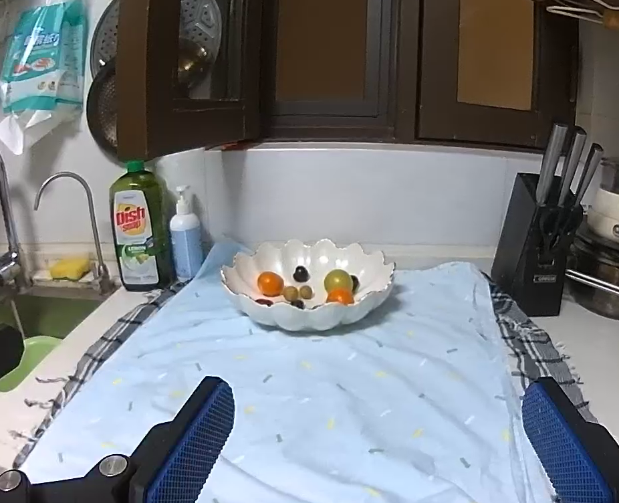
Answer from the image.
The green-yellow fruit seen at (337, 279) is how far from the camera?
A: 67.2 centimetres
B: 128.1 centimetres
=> A
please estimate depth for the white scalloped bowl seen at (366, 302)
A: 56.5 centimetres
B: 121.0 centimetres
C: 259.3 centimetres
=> A
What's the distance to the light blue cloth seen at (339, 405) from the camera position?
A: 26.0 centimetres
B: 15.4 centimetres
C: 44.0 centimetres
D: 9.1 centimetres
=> C
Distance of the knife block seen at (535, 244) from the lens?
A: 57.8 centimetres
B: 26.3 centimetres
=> A
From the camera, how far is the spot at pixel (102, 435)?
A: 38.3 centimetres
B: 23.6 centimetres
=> A
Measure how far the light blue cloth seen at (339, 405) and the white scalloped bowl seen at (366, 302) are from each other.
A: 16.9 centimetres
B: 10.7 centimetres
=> A
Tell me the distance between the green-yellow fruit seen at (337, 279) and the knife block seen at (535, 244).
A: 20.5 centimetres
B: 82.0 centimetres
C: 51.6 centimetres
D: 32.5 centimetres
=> D
